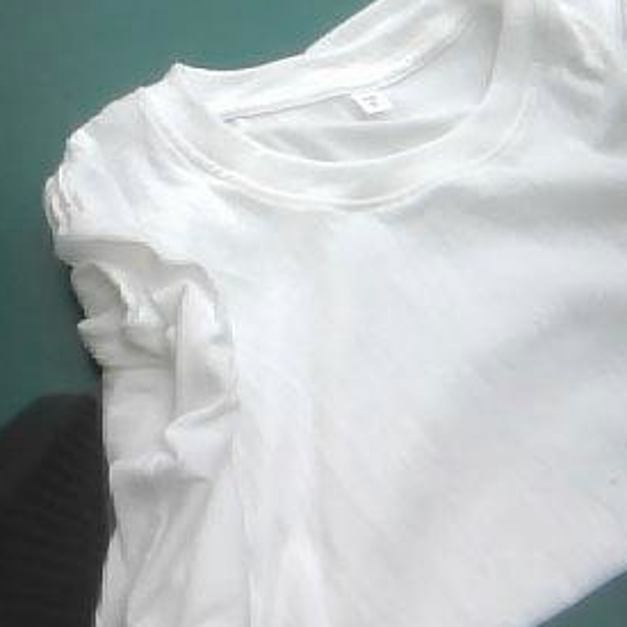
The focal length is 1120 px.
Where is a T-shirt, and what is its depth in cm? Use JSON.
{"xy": [404, 272], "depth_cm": 49.2}
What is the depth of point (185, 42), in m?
0.54
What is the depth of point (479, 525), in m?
0.45
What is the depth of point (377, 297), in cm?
48.5
